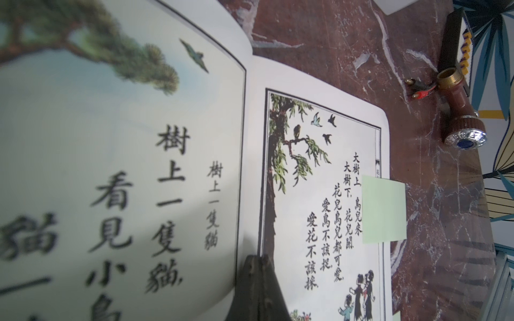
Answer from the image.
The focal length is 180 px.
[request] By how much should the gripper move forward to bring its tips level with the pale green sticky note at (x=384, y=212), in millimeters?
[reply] ~67 mm
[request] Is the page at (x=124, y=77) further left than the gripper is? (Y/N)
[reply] Y
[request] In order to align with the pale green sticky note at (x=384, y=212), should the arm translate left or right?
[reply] right
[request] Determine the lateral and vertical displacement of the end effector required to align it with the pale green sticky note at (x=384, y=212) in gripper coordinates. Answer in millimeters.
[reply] right 120 mm / down 29 mm
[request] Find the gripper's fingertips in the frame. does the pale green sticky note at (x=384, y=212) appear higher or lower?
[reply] higher
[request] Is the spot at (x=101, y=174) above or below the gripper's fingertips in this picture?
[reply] above
